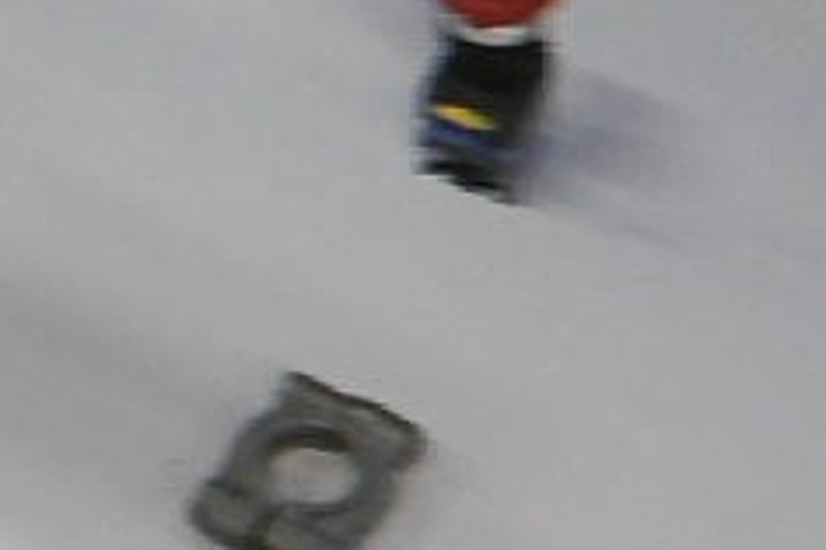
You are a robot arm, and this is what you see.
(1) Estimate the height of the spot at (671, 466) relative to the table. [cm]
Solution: 0.0cm
